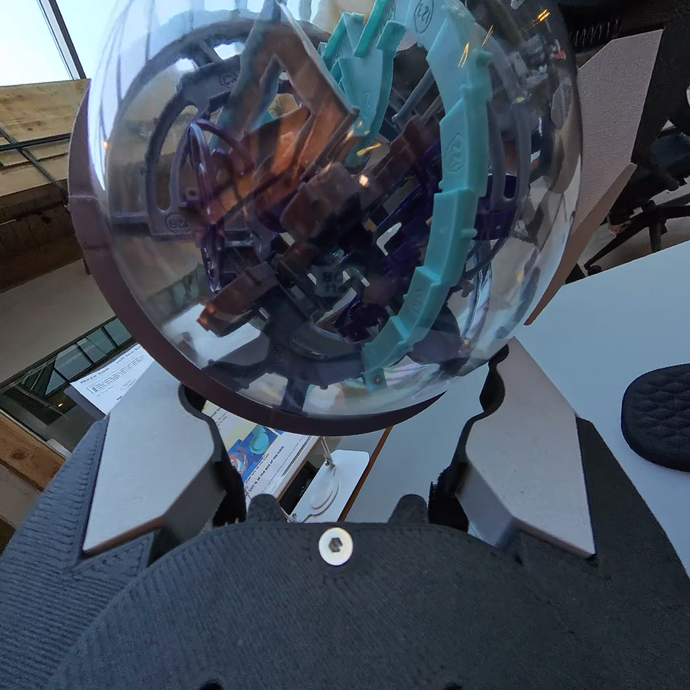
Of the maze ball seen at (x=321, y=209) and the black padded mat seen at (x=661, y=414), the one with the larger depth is the black padded mat.
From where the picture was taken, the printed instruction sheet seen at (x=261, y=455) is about 0.511m away.
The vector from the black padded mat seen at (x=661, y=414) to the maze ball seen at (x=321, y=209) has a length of 0.412m.
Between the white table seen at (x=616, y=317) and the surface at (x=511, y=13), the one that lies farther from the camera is the white table seen at (x=616, y=317).
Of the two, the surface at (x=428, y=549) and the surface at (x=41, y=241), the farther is the surface at (x=41, y=241).
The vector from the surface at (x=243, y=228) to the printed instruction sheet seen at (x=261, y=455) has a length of 0.502m.
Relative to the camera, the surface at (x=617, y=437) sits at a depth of 0.326m.
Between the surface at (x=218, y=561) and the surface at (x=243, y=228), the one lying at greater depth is the surface at (x=243, y=228).
